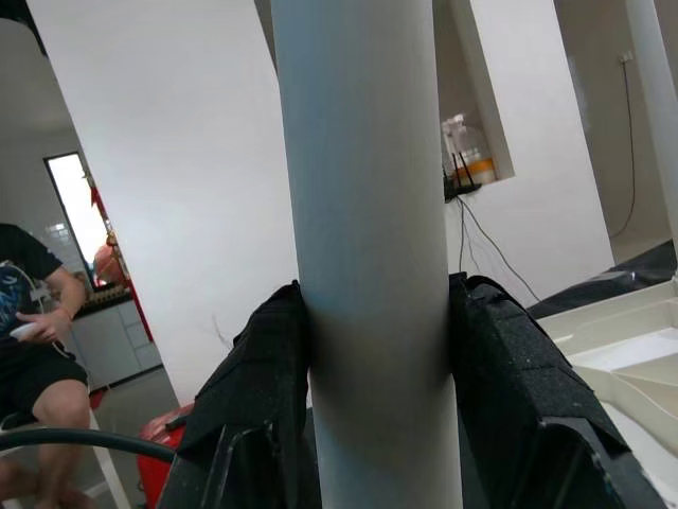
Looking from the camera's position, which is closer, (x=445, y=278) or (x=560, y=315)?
(x=445, y=278)

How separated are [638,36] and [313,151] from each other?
0.583 m

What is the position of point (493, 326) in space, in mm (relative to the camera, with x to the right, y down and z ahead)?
(27, 13, 74)

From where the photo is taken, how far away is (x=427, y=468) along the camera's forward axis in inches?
3.54

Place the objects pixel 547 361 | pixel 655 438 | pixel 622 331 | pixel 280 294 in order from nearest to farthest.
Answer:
pixel 547 361 < pixel 280 294 < pixel 655 438 < pixel 622 331

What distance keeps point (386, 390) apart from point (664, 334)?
495mm

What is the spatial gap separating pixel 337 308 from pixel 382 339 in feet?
0.035

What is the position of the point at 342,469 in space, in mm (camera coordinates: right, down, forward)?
(1, 47, 92)

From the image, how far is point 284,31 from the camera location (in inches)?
3.21

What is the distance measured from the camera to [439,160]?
86 millimetres

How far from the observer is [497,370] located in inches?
2.67

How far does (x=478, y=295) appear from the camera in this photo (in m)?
0.085

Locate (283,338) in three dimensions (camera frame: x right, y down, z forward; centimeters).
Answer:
(-1.0, 1.6, 7.6)

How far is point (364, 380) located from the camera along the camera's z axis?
3.35 inches

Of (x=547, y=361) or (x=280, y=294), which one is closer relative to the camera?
(x=547, y=361)

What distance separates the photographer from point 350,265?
0.082 metres

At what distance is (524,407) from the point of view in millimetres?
60

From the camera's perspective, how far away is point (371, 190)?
7.9cm

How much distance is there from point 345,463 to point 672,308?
53.5 cm

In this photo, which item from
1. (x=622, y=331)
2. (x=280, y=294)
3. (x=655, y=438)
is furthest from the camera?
(x=622, y=331)

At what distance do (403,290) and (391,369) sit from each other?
16 mm

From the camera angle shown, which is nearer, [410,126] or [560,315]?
[410,126]
